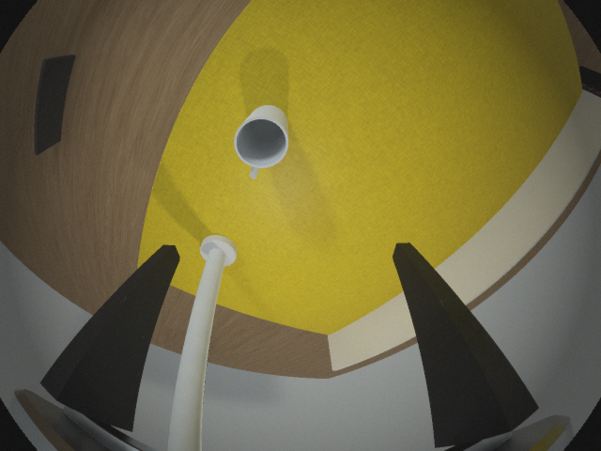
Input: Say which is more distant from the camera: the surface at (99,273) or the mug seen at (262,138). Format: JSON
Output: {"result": "surface at (99,273)"}
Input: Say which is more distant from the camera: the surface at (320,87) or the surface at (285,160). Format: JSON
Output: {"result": "surface at (285,160)"}
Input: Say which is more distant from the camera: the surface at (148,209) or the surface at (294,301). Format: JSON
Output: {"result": "surface at (294,301)"}
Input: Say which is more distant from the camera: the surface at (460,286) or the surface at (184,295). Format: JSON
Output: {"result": "surface at (184,295)"}
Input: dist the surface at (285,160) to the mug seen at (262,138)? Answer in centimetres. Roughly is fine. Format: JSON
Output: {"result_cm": 6}
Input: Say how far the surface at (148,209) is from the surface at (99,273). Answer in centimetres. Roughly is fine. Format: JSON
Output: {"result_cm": 240}
